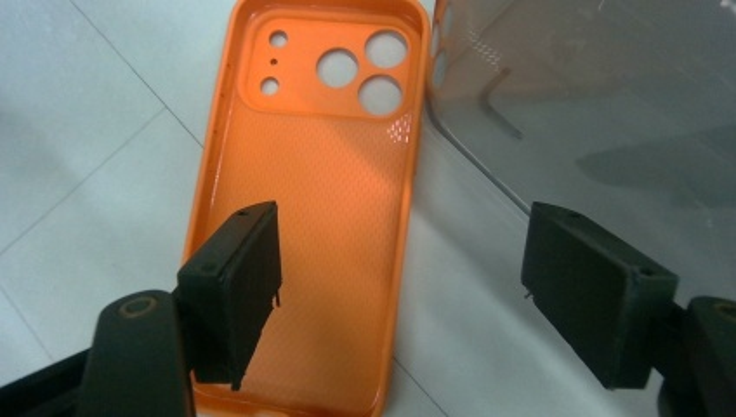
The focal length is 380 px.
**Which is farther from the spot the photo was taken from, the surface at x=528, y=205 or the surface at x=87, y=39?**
the surface at x=87, y=39

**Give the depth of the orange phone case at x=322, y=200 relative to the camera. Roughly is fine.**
about 0.14 m

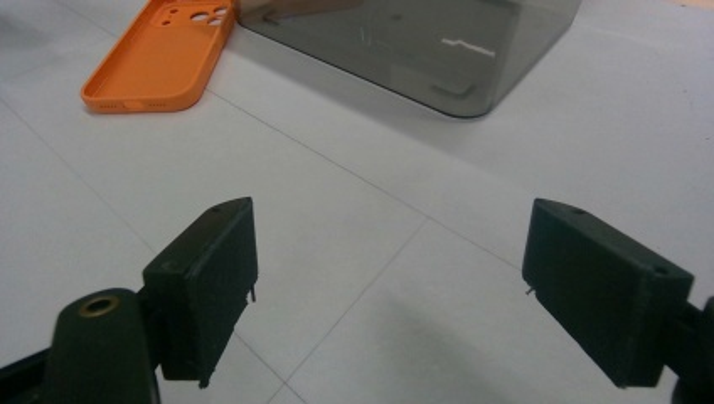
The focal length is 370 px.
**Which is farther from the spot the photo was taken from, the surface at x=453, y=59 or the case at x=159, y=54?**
the case at x=159, y=54

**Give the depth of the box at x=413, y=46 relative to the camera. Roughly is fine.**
about 0.20 m

